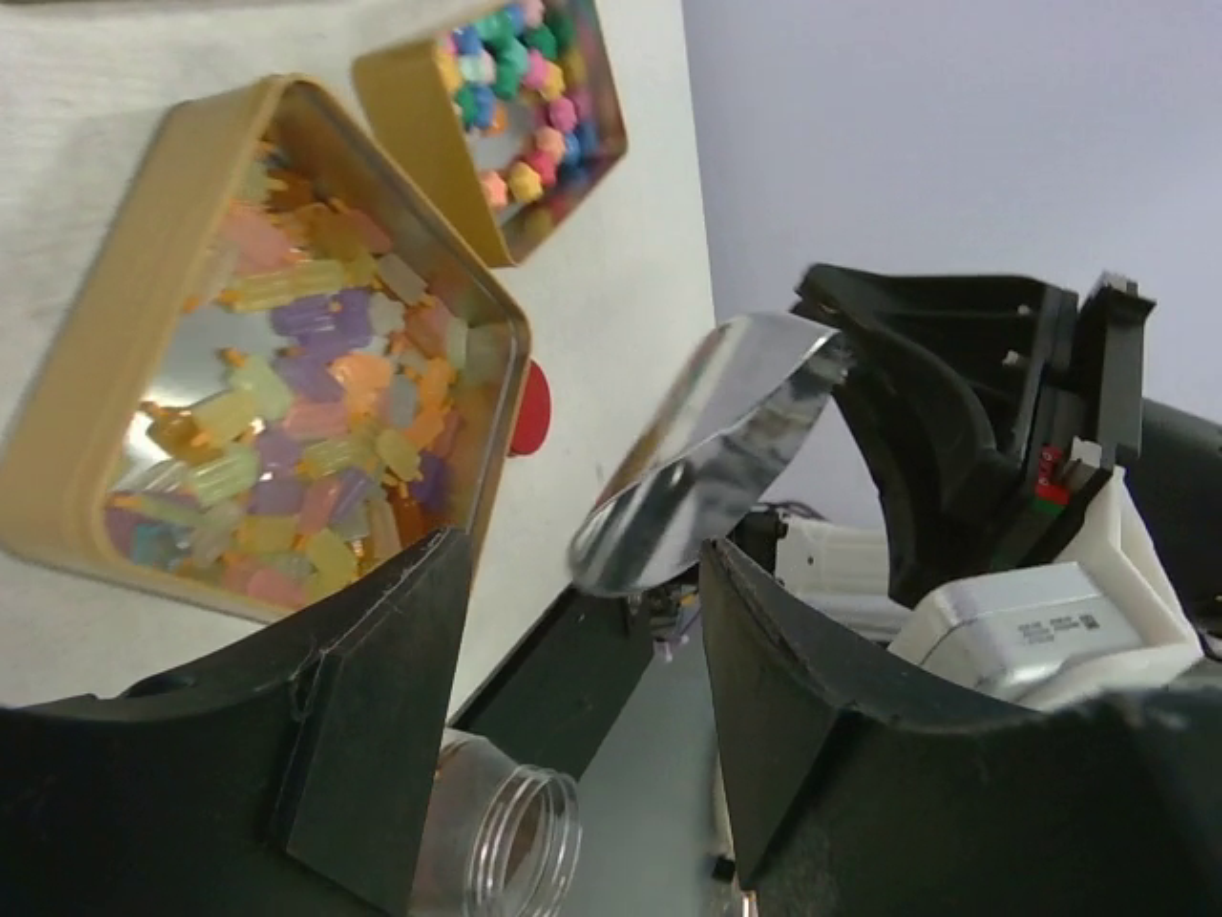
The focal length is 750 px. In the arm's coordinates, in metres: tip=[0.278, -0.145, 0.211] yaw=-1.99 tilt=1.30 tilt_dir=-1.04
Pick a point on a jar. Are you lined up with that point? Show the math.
Jar: at (506, 843)
Where the gripper would land if lowered straight down: (32, 520)
Offset right in the image ≈ 0.095 m
Offset up in the image ≈ -0.117 m
Image right, in the arm's axes = (cos(yaw), sin(yaw)) = (cos(-1.99), sin(-1.99)) = (-0.407, -0.913)
Image up, in the arm's axes = (-sin(yaw), cos(yaw)) = (0.913, -0.407)
Move = offset right * image right + offset up * image up = 0.095 * (-0.407, -0.913) + (-0.117) * (0.913, -0.407) = (-0.145, -0.039) m
Goal = tip + move = (0.278, -0.145) + (-0.145, -0.039) = (0.133, -0.184) m
Distance to move = sqrt((-0.145)^2 + (-0.039)^2) = 0.150 m
Lined up (within 0.02 m)? 0.150 >= 0.02, so no
